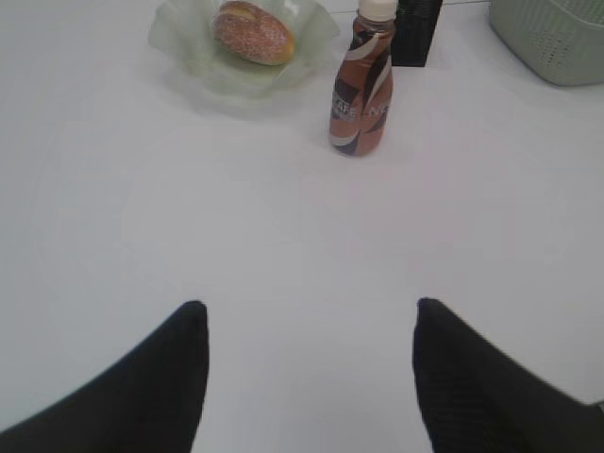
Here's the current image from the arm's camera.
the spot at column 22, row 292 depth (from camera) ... 377 mm
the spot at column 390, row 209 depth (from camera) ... 454 mm
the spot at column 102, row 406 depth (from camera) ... 73 mm
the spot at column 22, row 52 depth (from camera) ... 576 mm
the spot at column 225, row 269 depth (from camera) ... 401 mm
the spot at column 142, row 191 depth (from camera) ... 450 mm
